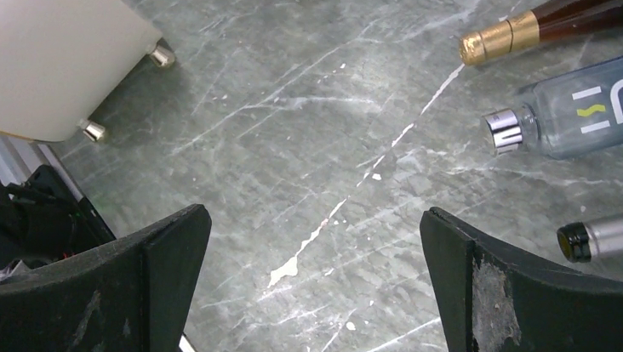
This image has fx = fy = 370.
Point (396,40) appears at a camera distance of 38.3 cm.
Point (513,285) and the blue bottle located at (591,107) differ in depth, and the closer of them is point (513,285).
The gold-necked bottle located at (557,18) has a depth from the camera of 29.0 cm.
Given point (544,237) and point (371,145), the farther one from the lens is point (371,145).
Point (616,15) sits 27.8 cm from the camera.
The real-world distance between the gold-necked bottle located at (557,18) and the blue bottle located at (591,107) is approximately 9.4 cm.
